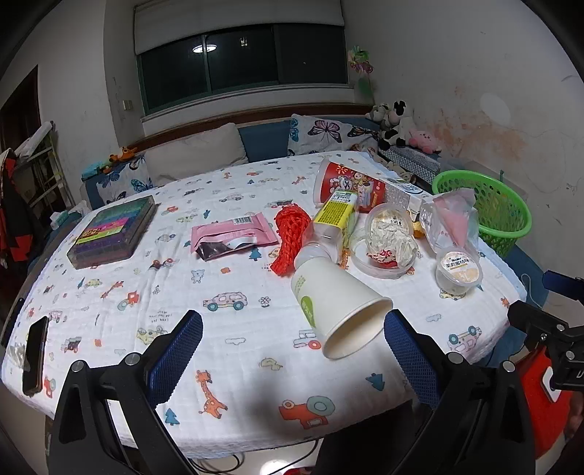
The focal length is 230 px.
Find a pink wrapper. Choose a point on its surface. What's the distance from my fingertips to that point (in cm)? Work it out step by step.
Where the fingertips would meet: pixel (290, 307), depth ≈ 13.1 cm
Pink wrapper: pixel (233, 233), depth ≈ 31.6 cm
Ahead = object depth - fingertip depth = 31.6 - 13.1 = 18.5 cm
Right of the fingertips ≈ -8.2 cm
Down from the fingertips ≈ -5.7 cm
Distance = sqrt(ahead^2 + right^2 + down^2) = sqrt(18.5^2 + (-8.2)^2 + (-5.7)^2) = 21.0 cm
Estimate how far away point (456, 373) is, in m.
0.053
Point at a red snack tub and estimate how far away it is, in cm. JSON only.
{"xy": [350, 186], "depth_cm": 34.7}
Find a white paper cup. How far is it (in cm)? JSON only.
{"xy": [336, 306], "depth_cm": 16.6}
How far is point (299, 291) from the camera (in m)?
0.207
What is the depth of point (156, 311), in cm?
24.1
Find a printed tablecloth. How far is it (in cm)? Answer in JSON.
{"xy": [236, 346], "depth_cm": 20.6}
